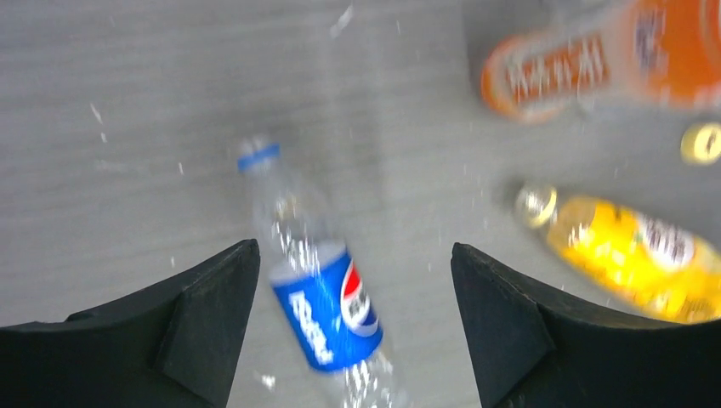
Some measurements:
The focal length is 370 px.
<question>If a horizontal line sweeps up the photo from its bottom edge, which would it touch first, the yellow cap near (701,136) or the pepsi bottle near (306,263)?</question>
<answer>the pepsi bottle</answer>
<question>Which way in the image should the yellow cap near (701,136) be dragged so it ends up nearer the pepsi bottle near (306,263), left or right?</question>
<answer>left</answer>
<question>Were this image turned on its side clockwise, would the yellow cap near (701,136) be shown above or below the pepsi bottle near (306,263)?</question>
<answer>below</answer>
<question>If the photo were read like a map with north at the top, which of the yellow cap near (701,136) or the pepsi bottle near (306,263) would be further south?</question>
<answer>the pepsi bottle</answer>
